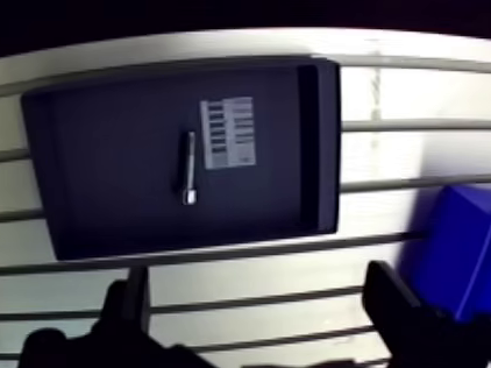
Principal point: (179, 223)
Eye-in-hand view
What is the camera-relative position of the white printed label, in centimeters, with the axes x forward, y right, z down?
[30.7, 3.4, -6.4]
